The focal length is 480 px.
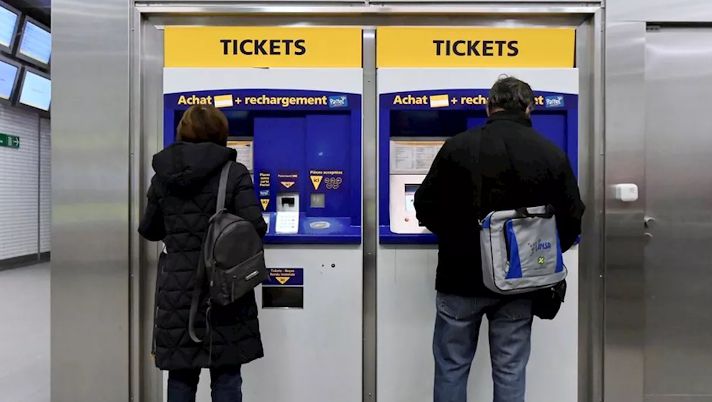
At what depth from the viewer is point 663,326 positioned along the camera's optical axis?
256 cm

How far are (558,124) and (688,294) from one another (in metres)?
1.18

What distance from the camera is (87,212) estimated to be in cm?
245

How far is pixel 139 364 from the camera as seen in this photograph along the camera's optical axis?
98.7 inches

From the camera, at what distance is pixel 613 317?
2.49 metres

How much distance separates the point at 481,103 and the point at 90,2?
2064 millimetres

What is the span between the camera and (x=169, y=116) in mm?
2370

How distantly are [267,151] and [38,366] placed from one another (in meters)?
2.55

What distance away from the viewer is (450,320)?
1923 millimetres

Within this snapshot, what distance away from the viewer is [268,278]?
2.40m

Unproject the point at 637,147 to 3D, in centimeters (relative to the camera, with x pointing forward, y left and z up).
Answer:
(248, -146, 28)

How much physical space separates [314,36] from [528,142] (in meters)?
1.24

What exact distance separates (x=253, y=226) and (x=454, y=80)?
1254 millimetres

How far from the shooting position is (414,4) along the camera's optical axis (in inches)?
98.0

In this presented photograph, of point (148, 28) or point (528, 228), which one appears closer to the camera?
point (528, 228)

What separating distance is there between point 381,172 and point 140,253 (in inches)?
52.6

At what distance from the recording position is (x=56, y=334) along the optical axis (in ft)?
8.11

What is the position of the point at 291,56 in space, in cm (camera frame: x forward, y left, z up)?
(245, 33, 74)

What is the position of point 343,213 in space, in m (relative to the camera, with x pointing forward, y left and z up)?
(2.40, 0.06, -0.06)

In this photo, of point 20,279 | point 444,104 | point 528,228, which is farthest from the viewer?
point 20,279

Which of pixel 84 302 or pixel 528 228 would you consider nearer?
pixel 528 228

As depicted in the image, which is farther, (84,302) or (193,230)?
(84,302)

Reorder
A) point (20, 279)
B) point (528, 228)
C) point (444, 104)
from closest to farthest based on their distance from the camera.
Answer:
point (528, 228), point (444, 104), point (20, 279)
